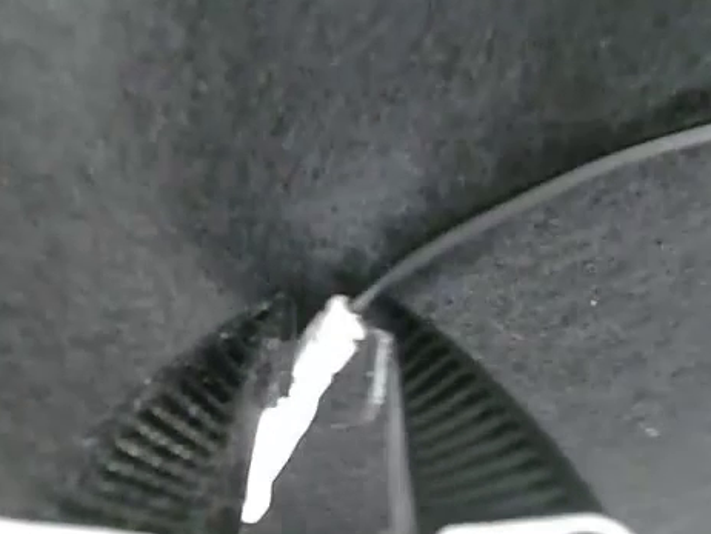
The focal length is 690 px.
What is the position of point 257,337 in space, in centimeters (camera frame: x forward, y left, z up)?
(11.5, 1.6, -1.2)

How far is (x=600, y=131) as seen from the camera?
4.46 inches

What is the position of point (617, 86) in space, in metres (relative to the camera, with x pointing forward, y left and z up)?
(0.109, -0.042, 0.029)

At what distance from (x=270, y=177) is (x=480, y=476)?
5.3cm

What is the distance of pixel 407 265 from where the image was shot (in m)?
0.124

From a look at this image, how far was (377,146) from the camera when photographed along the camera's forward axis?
0.108 metres

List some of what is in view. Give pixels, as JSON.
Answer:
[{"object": "white plug", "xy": [302, 396]}]

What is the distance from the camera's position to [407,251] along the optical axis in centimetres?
12.2

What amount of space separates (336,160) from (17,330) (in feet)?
0.197

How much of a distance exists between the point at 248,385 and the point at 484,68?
59 mm

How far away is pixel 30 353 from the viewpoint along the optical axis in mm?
121

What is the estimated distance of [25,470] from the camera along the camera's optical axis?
0.456ft

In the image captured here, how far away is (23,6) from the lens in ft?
0.283

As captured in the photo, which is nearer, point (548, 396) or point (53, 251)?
point (53, 251)

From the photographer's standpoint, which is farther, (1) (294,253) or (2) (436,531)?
(1) (294,253)

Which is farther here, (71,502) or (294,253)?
(294,253)

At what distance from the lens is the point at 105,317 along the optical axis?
0.119 m
